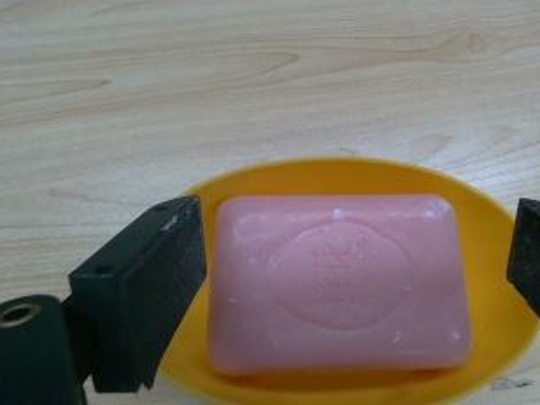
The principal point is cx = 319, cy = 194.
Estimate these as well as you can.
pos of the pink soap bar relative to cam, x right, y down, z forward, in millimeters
[6, 27, 109]
